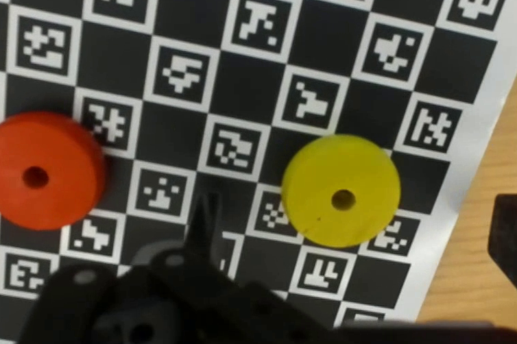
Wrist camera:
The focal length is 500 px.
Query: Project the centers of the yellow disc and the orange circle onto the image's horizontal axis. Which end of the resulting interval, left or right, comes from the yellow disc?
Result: Right
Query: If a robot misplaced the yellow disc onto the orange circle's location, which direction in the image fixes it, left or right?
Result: Right
